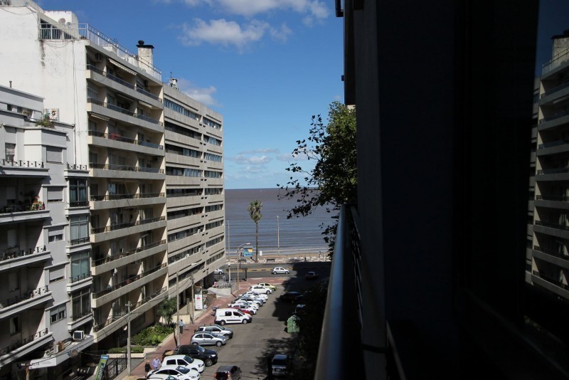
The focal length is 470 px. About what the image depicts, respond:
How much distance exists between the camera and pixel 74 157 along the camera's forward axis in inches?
978

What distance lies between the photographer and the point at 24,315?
21094mm

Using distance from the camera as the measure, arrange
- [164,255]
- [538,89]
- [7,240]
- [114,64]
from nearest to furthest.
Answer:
[538,89]
[7,240]
[114,64]
[164,255]

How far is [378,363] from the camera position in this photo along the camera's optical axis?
1.57m

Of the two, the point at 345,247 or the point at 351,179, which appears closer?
the point at 345,247

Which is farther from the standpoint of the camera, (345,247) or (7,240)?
(7,240)

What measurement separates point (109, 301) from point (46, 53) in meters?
14.2

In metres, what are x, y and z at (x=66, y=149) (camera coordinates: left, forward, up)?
(11.06, 23.61, 2.04)

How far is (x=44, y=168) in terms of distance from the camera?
71.5 ft

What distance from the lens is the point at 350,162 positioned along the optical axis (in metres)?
16.5

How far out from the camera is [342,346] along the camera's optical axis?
879mm

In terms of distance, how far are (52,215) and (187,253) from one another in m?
19.0

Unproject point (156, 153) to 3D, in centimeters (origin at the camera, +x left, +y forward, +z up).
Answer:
(950, 3462, 273)

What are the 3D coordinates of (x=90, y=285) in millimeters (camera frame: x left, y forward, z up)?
(10495, 25188, -5142)

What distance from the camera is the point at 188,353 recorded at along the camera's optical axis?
27.9m

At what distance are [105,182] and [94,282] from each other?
582cm

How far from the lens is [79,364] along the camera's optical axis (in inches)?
974

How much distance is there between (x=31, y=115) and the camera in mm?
22188

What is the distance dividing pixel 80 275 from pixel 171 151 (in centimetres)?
1548

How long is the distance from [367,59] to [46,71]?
27.6 meters

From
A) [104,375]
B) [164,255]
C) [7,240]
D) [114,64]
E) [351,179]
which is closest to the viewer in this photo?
[351,179]

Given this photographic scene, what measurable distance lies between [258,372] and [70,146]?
51.6 feet

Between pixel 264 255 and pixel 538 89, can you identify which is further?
pixel 264 255
